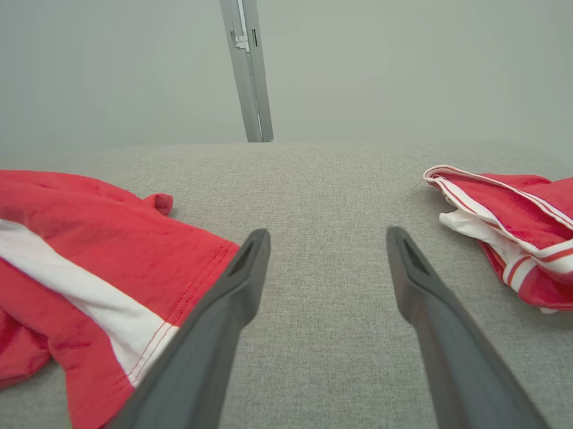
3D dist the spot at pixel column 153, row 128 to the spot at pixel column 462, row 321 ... 35.5 inches
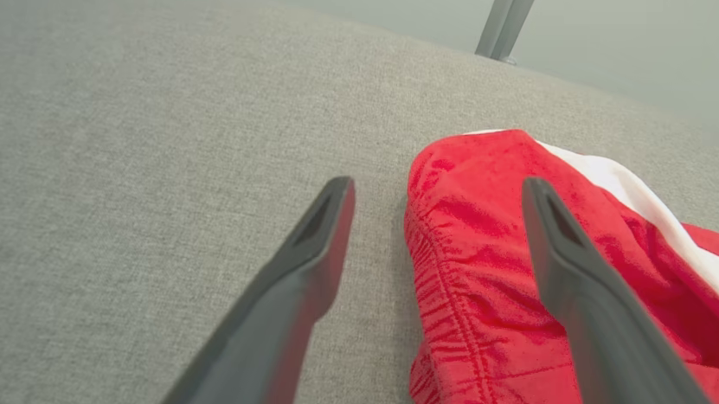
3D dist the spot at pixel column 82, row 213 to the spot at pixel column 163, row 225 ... 1.4 inches
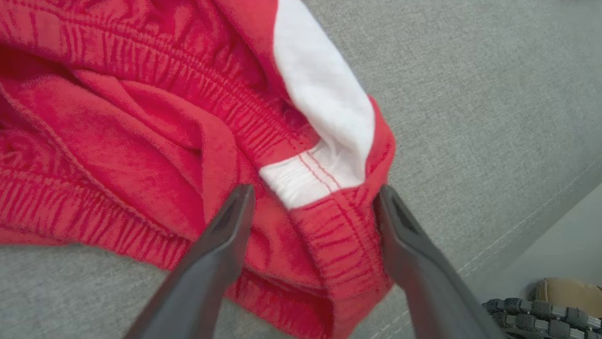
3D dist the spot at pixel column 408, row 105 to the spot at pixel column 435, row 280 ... 4.5 inches
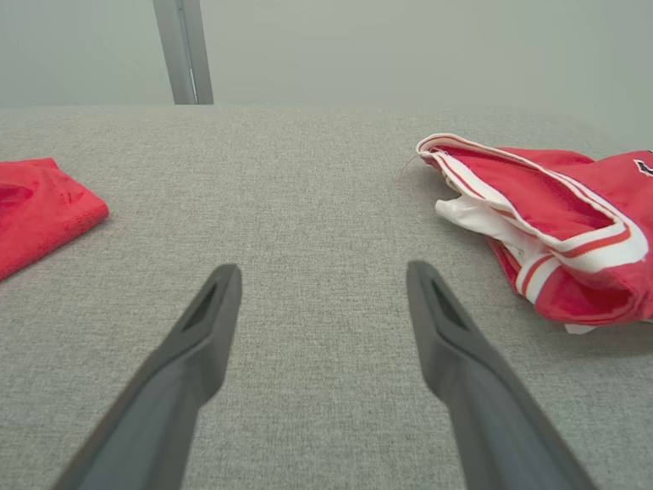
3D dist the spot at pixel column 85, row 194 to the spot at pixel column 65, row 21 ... 23.8 inches
